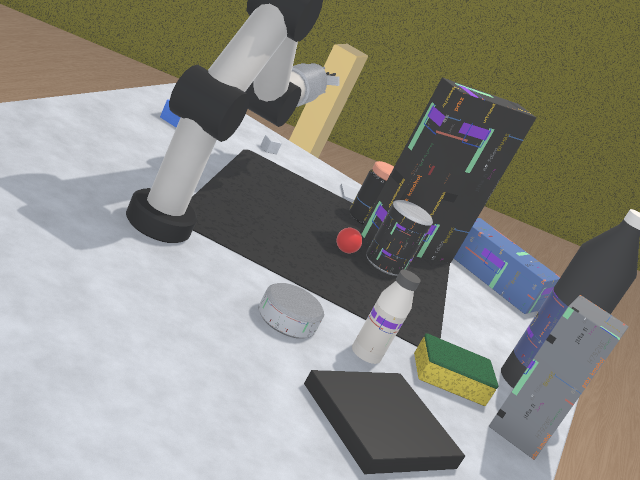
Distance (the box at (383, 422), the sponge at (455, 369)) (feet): 0.7
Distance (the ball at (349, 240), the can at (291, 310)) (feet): 1.1
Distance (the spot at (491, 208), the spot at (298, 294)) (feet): 13.2
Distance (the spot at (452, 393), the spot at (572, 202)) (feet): 13.5
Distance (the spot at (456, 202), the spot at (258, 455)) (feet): 2.5
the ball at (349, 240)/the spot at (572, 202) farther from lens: spot at (572, 202)
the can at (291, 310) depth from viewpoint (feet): 3.8
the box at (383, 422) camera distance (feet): 3.4
